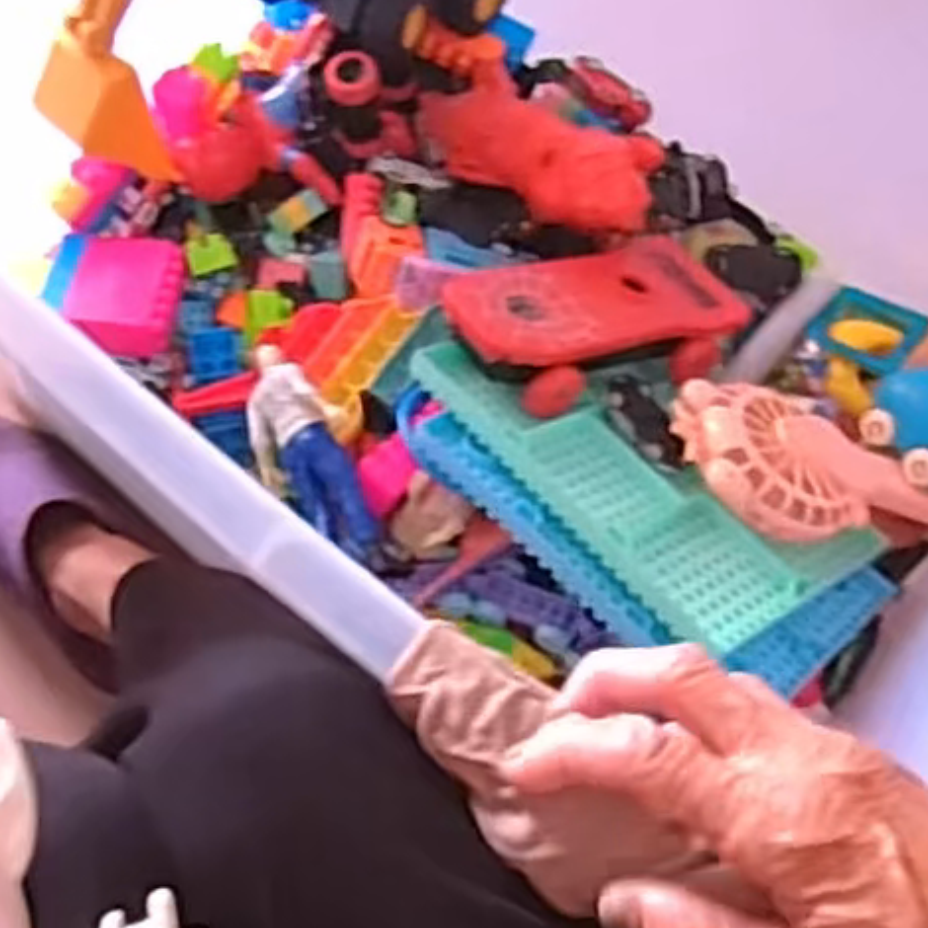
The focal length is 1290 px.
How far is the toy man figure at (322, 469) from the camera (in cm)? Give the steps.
Endpoints: (261, 344), (369, 567)
Real span ~ 14.6 cm
Apparent span = sqrt((369 - 261)**2 + (567 - 344)**2) = 248 px
Depth = focal length * real span / apparent span = 1290 * 14.6 / 248 = 75.9 cm
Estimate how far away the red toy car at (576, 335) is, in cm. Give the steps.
Endpoints: (471, 352), (743, 298)
Real span ~ 16.9 cm
Apparent span = sqrt((743 - 471)**2 + (352 - 298)**2) = 277 px
Depth = focal length * real span / apparent span = 1290 * 16.9 / 277 = 78.7 cm
